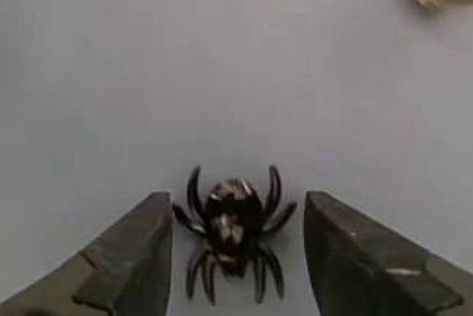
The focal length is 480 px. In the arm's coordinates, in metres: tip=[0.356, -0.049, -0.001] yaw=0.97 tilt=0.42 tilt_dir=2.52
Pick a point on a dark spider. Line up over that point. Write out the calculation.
Dark spider: pixel (238, 222)
Spot straight below the gripper: (239, 216)
Error right in the picture ≈ 0.000 m
Error up in the picture ≈ -0.002 m
Picture right, in the arm's axes = (cos(yaw), sin(yaw)) = (cos(0.97), sin(0.97)) = (0.565, 0.825)
Picture up, in the arm's axes = (-sin(yaw), cos(yaw)) = (-0.825, 0.565)
Move = error right × picture right + error up × picture up = 0.000 × (0.565, 0.825) + (-0.002) × (-0.825, 0.565) = (0.002, -0.001) m
New position = tip + move = (0.356, -0.049) + (0.002, -0.001) = (0.358, -0.050) m
Distance to move = √(0.002² + (-0.001)²) = 0.002 m
Lined up before the move (within 0.02 m)? 0.002 < 0.02, so yes
